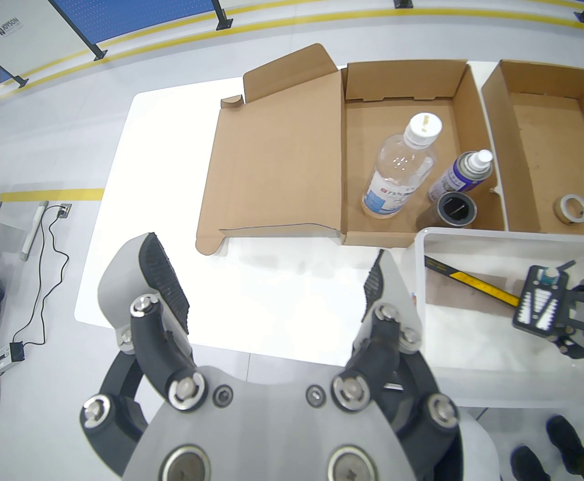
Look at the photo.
Operator: How far away from the viewer does the spray can @ (x=461, y=175) sit? Report lengths in centimetres. Tell me briefly.
Robot: It's about 27.7 centimeters away.
Operator: The dark canister @ (x=456, y=211) or the bottle @ (x=401, y=173), farther from camera? Tell me briefly.
Robot: My answer is the dark canister.
Operator: What's the spatial distance between the dark canister @ (x=456, y=211) and the bottle @ (x=401, y=173)? Report lengths in centimetres. Tell me briefly.
Robot: ~12.3 centimeters
Operator: Depth to the spot at (x=336, y=41), please. Report lengths in centimetres. Tell me briefly.
Robot: Its depth is about 149.1 centimeters.
